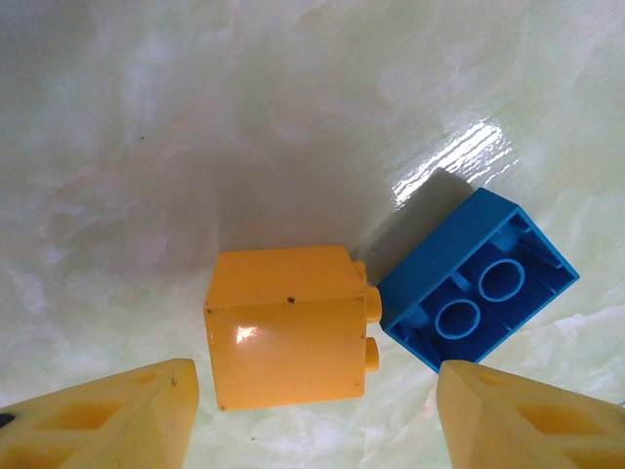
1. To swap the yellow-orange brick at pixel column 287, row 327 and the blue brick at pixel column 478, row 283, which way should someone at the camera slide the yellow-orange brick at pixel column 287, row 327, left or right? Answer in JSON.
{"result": "right"}
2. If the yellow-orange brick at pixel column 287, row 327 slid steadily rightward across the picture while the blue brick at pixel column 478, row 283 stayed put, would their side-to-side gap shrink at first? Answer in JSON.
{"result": "yes"}
